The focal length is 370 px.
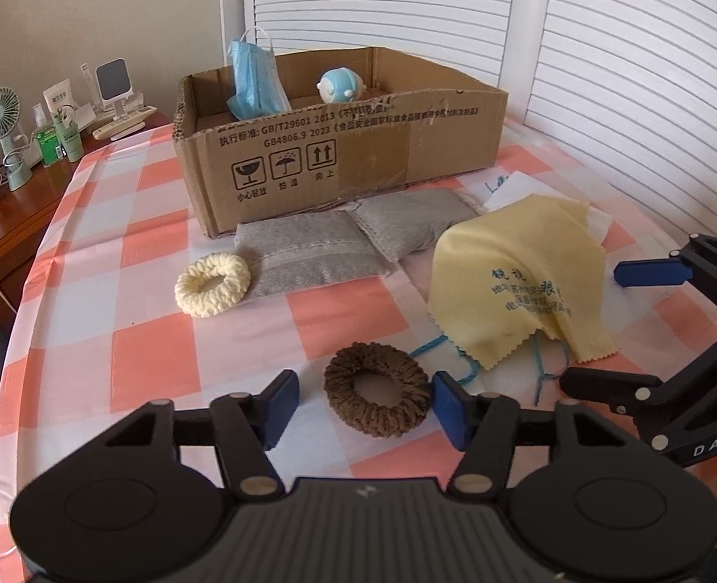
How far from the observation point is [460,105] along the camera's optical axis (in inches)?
9.40

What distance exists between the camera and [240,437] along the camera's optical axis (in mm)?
78

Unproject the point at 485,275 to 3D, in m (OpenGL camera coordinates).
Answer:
(0.067, 0.008, -0.184)

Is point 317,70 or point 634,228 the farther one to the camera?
point 317,70

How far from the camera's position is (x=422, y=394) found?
141mm

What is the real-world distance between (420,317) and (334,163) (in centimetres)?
11.8

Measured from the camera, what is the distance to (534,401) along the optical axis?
0.15 m

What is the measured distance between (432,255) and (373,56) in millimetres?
345

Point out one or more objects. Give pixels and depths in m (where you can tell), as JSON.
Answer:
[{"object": "cream scrunchie", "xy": [212, 283], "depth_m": 0.194}, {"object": "brown scrunchie", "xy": [376, 389], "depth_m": 0.149}, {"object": "blue face mask", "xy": [255, 80], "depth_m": 0.304}, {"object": "wooden side table", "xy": [8, 208]}, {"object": "cardboard box", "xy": [370, 158], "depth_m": 0.242}, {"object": "checked tablecloth", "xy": [141, 355], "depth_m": 0.173}]

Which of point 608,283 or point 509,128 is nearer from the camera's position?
point 608,283

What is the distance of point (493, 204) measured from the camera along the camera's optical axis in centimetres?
25.6

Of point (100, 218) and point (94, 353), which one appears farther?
point (100, 218)

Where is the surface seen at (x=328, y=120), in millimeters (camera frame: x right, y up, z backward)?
(-19, 106, -208)

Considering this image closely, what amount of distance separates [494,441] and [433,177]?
244 millimetres

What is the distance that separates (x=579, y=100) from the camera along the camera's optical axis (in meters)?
0.36

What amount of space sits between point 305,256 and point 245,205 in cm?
6.0

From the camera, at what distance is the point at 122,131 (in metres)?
0.53

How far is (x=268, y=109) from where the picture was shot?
325 millimetres
